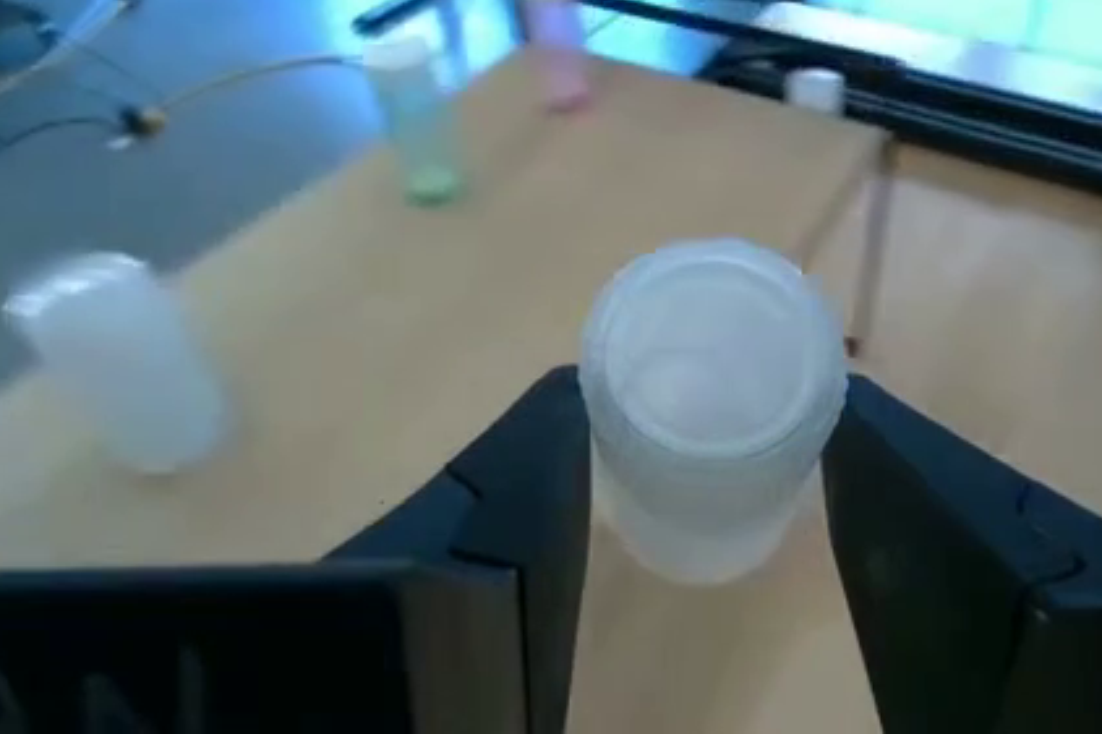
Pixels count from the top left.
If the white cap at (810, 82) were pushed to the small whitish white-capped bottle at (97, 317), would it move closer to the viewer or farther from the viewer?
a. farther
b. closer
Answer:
b.
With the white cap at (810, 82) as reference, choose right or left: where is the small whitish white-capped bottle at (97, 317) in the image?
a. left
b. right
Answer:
a.
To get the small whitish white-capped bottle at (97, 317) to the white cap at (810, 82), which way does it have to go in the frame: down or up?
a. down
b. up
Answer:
b.
